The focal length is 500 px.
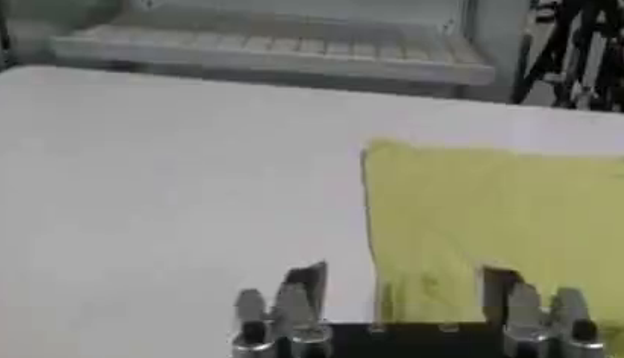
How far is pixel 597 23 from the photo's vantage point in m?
1.008

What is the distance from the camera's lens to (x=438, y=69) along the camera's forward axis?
0.992 metres

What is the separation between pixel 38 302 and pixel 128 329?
0.054m

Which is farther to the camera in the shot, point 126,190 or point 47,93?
point 47,93

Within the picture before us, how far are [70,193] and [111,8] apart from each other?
1.043 m

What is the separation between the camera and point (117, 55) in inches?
41.48

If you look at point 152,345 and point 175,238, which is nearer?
point 152,345

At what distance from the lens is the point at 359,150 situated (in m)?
0.467

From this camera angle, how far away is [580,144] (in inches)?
19.74

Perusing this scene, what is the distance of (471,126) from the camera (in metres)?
0.534

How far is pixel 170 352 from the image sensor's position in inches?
9.90

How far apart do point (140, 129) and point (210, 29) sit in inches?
29.46

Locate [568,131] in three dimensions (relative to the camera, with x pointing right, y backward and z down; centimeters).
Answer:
(28.9, -53.2, -5.3)

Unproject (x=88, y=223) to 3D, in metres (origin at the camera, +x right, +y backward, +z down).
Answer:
(-0.144, -0.348, 0.029)

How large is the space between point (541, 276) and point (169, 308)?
21.9cm

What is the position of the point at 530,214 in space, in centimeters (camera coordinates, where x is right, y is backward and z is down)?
(16.8, -36.9, 2.8)

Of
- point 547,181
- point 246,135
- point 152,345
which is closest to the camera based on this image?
point 152,345

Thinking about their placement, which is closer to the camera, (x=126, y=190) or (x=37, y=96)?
(x=126, y=190)

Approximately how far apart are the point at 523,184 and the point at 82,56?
0.944 metres

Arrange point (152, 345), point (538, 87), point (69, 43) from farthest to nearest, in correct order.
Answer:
1. point (538, 87)
2. point (69, 43)
3. point (152, 345)

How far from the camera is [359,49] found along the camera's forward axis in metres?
1.079

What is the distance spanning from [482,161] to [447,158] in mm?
33

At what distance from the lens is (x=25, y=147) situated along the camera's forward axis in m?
0.448
